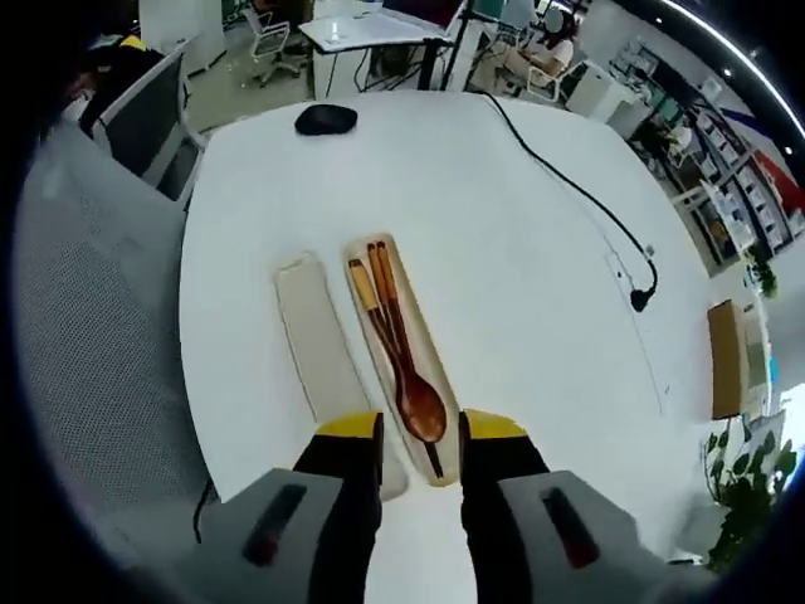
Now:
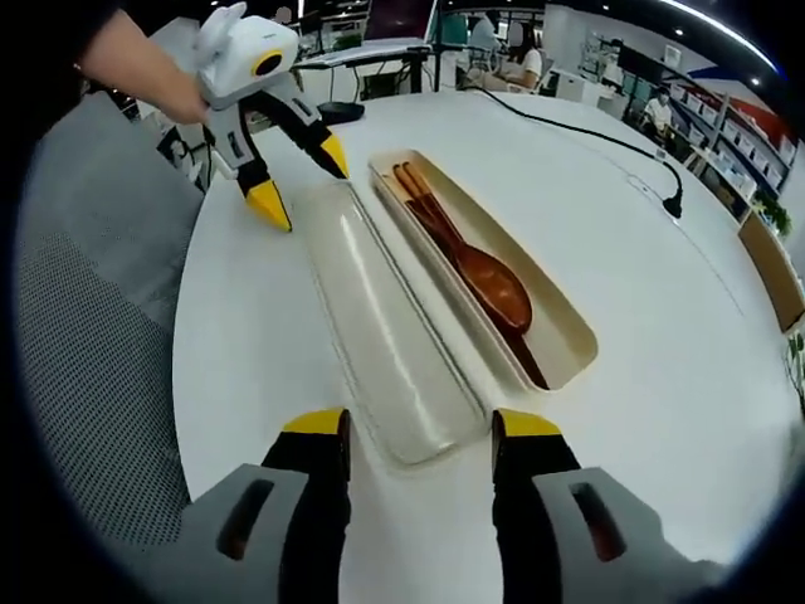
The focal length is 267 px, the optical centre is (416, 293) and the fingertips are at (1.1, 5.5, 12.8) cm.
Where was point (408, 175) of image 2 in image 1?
[378, 266]
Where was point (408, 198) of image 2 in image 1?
[373, 301]
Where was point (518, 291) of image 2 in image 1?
[440, 413]
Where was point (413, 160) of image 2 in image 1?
[387, 243]
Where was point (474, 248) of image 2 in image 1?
[420, 378]
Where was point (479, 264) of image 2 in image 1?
[419, 395]
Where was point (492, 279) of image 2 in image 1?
[423, 407]
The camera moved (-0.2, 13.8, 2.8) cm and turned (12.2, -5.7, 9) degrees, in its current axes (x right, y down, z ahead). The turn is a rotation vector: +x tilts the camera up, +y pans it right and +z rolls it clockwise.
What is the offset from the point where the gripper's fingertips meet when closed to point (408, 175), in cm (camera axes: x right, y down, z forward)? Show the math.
In image 1: (378, 266)
Lens distortion: small
With the camera's turn undone = (378, 266) rotated by (-12.2, 5.7, -9) degrees = (405, 327)
Disparity in y = 327 − 175 = 152 px
Pixels from centre = 327 − 293 = 34 px
Depth = (focal length × move down − pixels from centre × move ahead) ÷ disparity = (267 × 13.8 − 34 × 2.8) ÷ 152 = (3684.6 − 95.2) ÷ 152 = 3589.4 ÷ 152 = 23.6 cm
Right of the camera ≈ -0.8 cm
Down from the camera ≈ -11.2 cm
Offset = (right, down, depth) − fingertips = (-0.8, -11.2, 23.6) − (1.1, 5.5, 12.8) = (-1.9, -16.7, 10.8) cm
Would the fingertips close on that exact spot? no
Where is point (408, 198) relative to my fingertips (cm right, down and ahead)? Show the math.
In image 1: (373, 301)
Lens distortion: small
With the camera's turn undone = (373, 301) rotated by (-12.2, 5.7, -9) degrees = (405, 363)
Disparity in y = 363 − 198 = 165 px
Pixels from centre = 363 − 293 = 70 px
Depth = (focal length × move down − pixels from centre × move ahead) ÷ disparity = (267 × 13.8 − 70 × 2.8) ÷ 165 = (3684.6 − 196) ÷ 165 = 3488.6 ÷ 165 = 21.1 cm
Right of the camera ≈ -0.7 cm
Down from the camera ≈ -7.9 cm
Offset = (right, down, depth) − fingertips = (-0.7, -7.9, 21.1) − (1.1, 5.5, 12.8) = (-1.8, -13.4, 8.3) cm
Would the fingertips close on that exact spot? no
